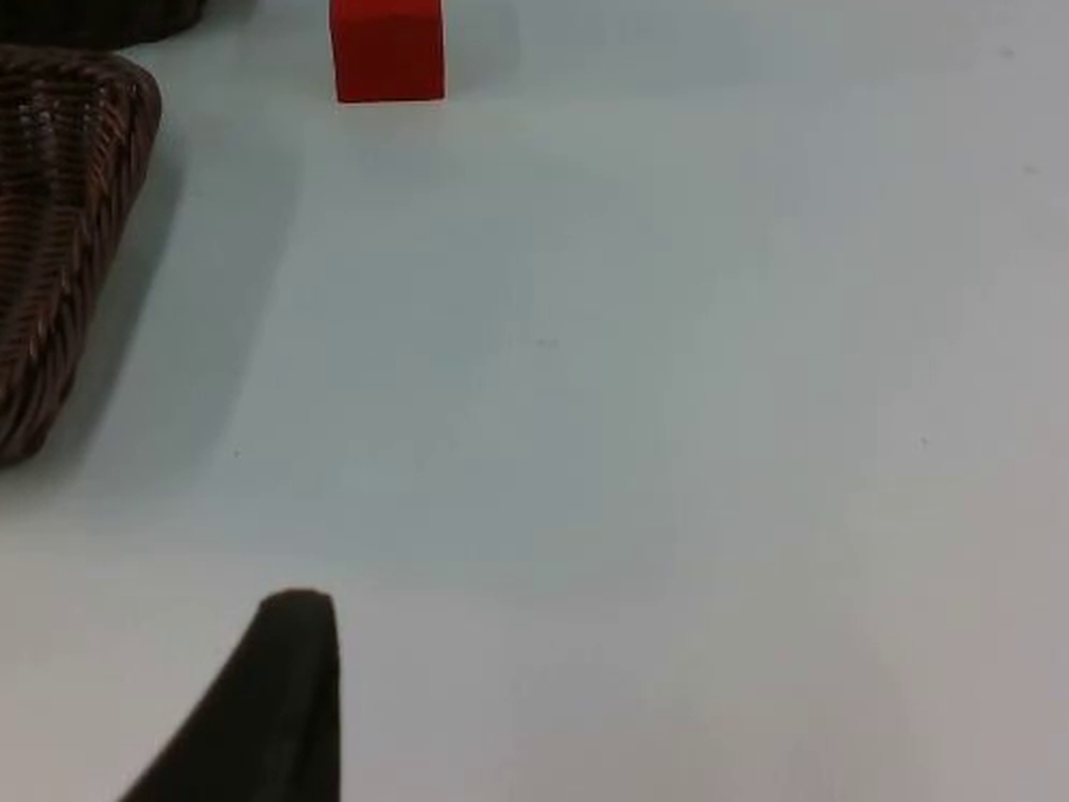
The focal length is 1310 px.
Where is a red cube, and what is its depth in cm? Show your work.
Pixel: (390, 22)
Edges: (330, 22), (444, 22)
Apparent size = 444 - 330 = 114 px
Physical size ≈ 4.8 cm
Distance = focal length × physical size / apparent size = 1310 × 4.8 / 114 = 55.2 cm
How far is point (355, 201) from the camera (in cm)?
55.3
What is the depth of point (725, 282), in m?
0.513
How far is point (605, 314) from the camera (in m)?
0.506
